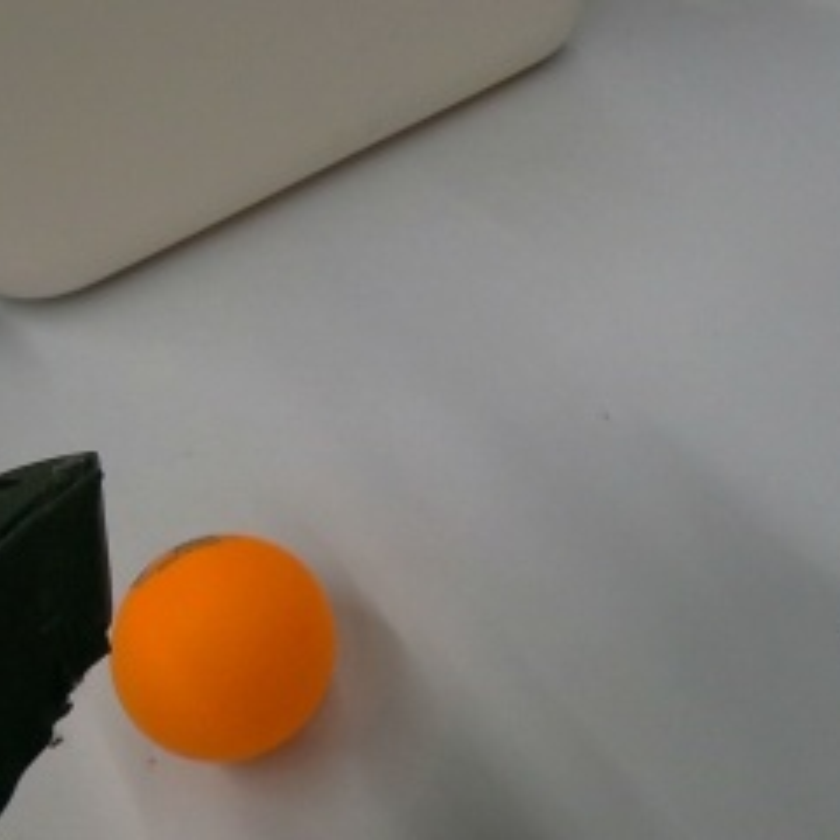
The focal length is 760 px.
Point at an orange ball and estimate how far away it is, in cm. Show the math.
Pixel: (225, 624)
Opposite edges: (224, 537), (224, 761)
Span in the image = 761 - 537 = 224 px
Actual span ≈ 3.8 cm
Depth = focal length · actual span / span in the image = 760 · 3.8 / 224 = 12.9 cm
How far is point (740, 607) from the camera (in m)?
0.155
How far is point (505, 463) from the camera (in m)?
0.183
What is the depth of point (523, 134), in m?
0.266
